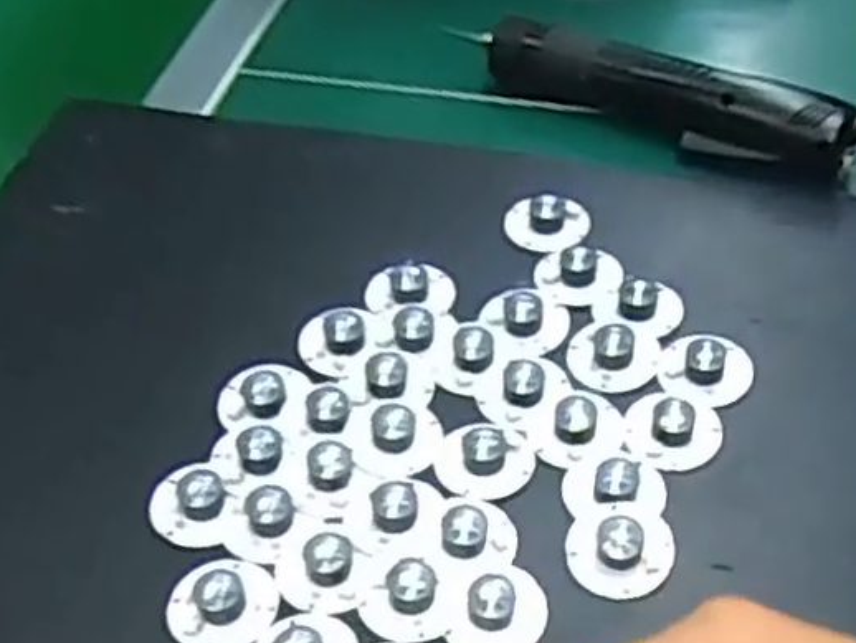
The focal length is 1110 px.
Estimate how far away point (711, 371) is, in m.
0.47
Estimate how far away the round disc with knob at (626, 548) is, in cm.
41.6
